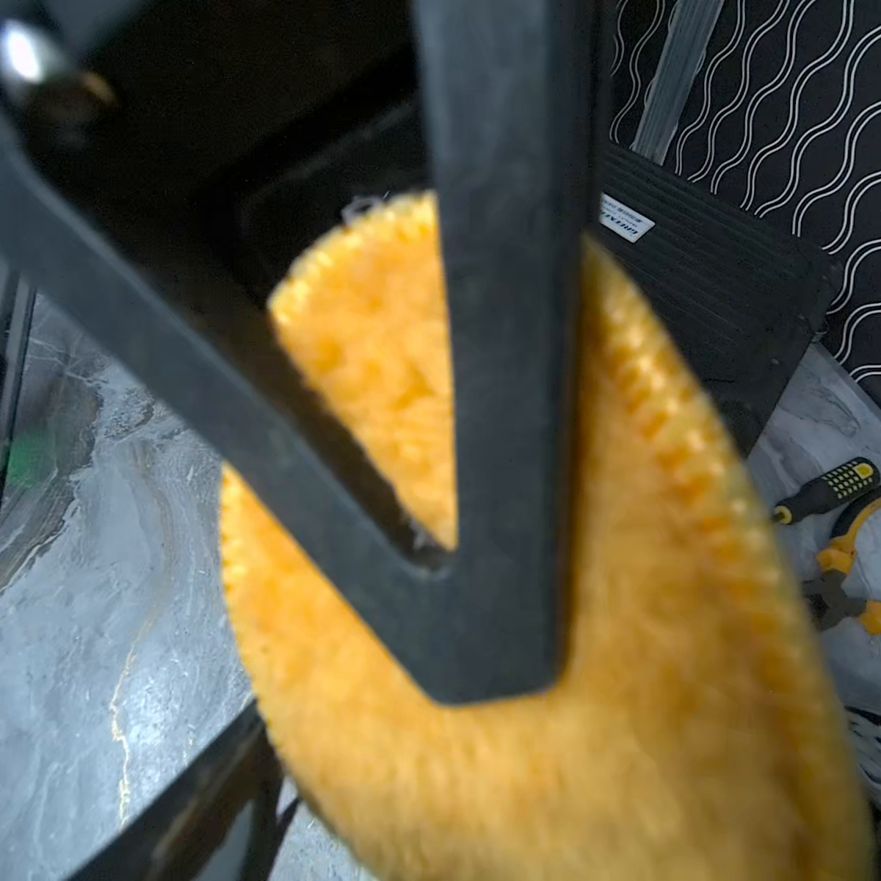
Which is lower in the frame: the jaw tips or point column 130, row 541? In the frame, the jaw tips appear lower than point column 130, row 541.
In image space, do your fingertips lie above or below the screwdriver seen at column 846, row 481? The fingertips appear below the screwdriver seen at column 846, row 481 in the photo.
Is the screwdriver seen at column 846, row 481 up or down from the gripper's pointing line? The gripper should go down.
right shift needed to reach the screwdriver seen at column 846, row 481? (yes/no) yes
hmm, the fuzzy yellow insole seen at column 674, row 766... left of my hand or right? Should be right.
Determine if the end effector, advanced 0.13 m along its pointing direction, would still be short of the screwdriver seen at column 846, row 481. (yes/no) yes
